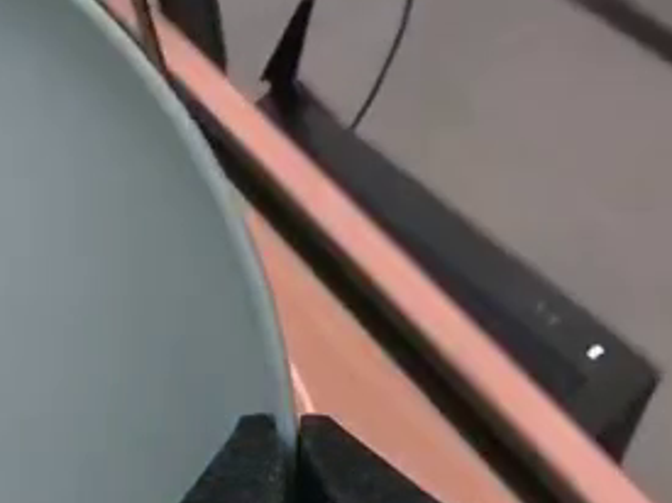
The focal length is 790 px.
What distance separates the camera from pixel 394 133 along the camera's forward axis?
151.4 centimetres

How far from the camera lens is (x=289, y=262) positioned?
0.854 ft

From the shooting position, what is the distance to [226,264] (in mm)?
116

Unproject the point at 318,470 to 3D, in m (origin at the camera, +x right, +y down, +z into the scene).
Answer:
(-0.002, 0.024, 0.086)

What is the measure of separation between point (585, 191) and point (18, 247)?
1.370m

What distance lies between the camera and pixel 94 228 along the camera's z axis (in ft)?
0.396

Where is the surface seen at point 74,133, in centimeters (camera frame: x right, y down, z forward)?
(-4.1, -1.8, 12.0)

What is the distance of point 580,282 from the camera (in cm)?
130.6

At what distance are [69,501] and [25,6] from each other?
0.078 m

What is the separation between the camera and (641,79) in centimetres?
155.2

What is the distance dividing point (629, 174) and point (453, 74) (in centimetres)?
37.9

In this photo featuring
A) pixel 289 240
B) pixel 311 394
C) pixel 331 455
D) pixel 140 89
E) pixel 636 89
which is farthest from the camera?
pixel 636 89

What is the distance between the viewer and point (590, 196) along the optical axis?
1404 mm

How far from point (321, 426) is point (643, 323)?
1247 millimetres

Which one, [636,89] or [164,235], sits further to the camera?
[636,89]

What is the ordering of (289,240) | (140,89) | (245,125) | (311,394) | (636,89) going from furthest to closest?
(636,89)
(245,125)
(289,240)
(311,394)
(140,89)

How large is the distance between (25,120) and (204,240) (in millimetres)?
35

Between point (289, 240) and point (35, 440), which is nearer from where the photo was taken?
point (35, 440)

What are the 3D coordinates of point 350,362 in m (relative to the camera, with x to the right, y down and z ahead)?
(0.004, 0.034, 0.241)

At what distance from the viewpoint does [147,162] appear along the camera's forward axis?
0.388 feet

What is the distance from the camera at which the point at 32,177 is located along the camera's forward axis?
12.2 cm

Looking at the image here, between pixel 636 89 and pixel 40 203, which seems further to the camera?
pixel 636 89

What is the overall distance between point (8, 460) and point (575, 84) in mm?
1549
